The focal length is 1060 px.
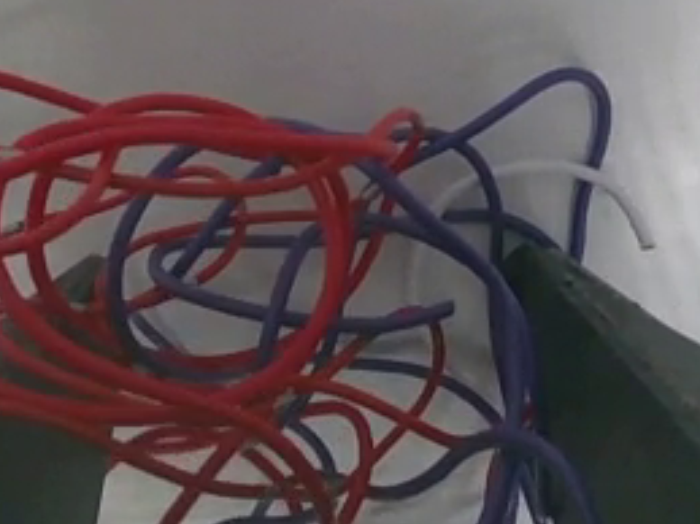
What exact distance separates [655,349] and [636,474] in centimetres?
1.3

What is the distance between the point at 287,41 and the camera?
143mm

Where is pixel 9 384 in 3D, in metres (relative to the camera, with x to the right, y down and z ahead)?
(-0.032, 0.011, 0.099)

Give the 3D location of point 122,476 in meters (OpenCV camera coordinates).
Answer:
(-0.036, 0.033, 0.169)

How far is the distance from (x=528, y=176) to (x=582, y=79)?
0.02 metres

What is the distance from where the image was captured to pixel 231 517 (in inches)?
6.80

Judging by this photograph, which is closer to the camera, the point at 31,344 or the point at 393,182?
the point at 31,344

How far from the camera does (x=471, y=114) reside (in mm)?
145

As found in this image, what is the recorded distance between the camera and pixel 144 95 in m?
0.15

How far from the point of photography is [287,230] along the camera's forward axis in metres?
0.15

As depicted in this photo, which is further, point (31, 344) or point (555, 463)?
point (555, 463)

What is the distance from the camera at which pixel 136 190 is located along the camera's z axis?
0.13 m

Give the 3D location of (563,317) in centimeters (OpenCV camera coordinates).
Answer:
(2.5, 0.6, 12.5)

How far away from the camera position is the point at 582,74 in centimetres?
14.2

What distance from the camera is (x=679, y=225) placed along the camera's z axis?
15.0cm

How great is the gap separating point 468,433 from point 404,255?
1.18 inches

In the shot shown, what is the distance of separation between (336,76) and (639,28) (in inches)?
1.63

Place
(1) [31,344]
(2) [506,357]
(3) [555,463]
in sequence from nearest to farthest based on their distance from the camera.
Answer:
(1) [31,344] → (3) [555,463] → (2) [506,357]

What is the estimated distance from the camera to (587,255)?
15.3cm

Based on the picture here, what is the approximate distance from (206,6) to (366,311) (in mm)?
51

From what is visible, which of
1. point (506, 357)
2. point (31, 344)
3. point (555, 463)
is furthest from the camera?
point (506, 357)

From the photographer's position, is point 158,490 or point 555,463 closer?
point 555,463

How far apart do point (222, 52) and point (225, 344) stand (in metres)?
0.04
